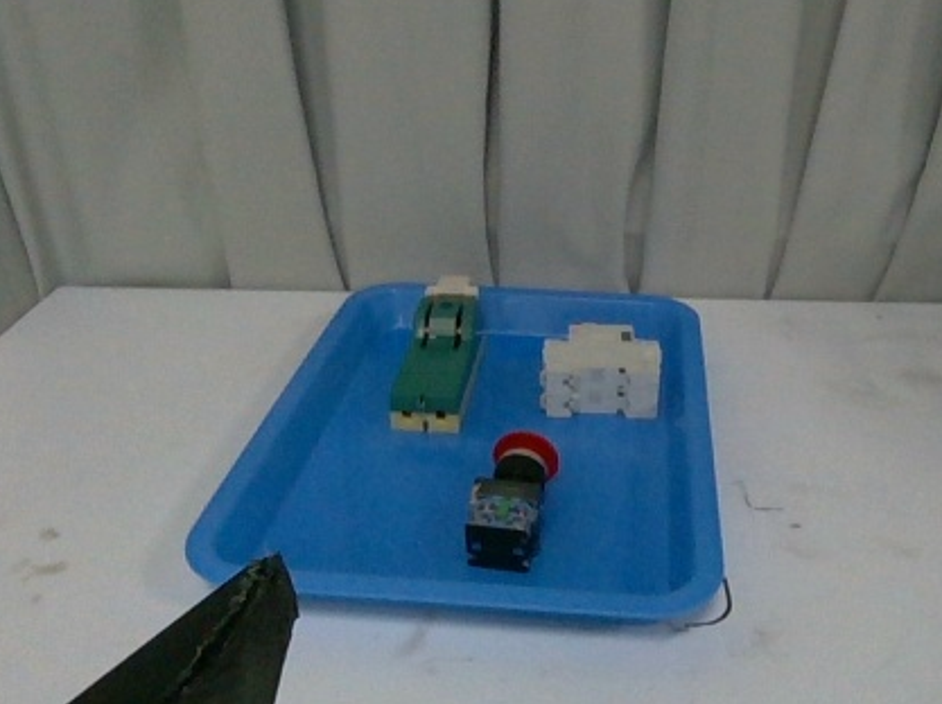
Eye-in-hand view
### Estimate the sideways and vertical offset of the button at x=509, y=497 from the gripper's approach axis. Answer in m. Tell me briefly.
Go 0.035 meters to the left and 0.216 meters down.

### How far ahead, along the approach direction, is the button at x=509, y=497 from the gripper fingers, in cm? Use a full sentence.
Along the tool axis, the button at x=509, y=497 sits beyond the tool tip by 29.5 centimeters.

